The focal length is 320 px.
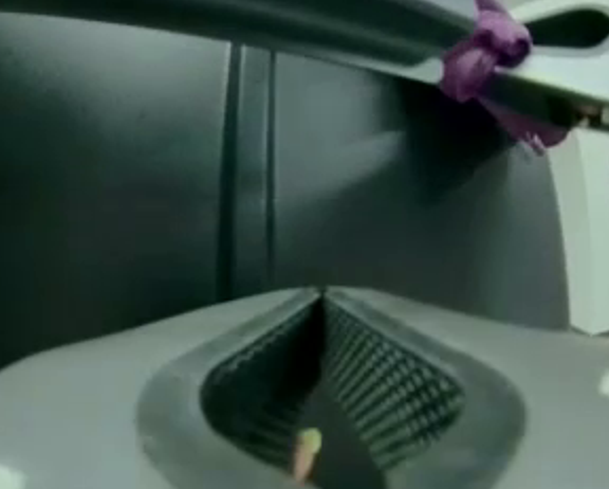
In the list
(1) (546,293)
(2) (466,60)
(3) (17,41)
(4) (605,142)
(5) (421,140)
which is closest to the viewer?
(3) (17,41)

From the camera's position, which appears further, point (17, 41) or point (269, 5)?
point (17, 41)

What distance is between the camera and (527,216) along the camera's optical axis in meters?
0.208

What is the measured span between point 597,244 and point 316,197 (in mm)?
3302

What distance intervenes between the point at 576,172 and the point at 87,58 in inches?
129.41

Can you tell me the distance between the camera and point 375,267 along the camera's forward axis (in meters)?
0.159

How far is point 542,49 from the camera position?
0.391ft

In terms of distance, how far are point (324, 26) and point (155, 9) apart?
4.7 cm

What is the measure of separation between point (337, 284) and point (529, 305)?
0.154m

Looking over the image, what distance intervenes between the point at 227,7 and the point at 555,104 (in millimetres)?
153

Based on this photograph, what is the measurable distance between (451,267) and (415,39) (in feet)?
0.439

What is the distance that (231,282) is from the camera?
5.31 inches

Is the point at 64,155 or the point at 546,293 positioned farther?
the point at 546,293

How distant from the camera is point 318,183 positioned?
148 mm

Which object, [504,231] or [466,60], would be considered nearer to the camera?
[466,60]

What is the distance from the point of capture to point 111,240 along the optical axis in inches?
4.60

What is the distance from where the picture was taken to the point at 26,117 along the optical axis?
100mm

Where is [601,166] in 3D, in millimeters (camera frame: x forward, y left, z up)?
(2128, -2562, 461)

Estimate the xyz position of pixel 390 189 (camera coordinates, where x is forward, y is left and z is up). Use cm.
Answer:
(16.3, -4.5, 2.7)

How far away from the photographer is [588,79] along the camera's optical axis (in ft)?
0.336

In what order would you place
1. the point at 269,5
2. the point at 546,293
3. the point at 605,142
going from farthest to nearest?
the point at 605,142 > the point at 546,293 > the point at 269,5

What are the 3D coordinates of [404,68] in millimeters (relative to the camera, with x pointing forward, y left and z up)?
(93, -35, 57)

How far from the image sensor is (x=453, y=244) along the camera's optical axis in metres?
0.180
